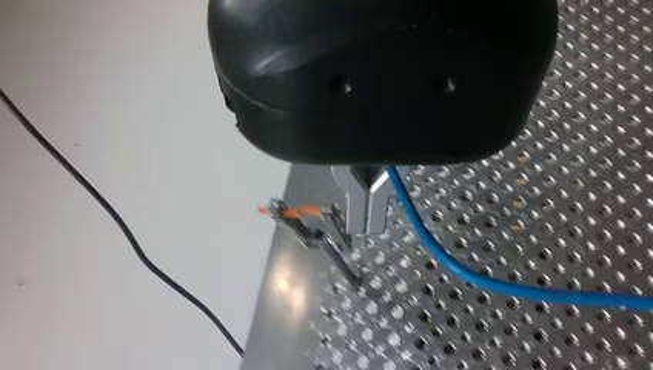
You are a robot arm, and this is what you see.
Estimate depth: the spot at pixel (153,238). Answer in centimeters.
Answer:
About 109 centimeters
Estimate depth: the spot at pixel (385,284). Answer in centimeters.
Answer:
About 36 centimeters
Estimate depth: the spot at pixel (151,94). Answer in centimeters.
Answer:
About 125 centimeters
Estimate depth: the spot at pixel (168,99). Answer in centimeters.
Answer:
About 123 centimeters
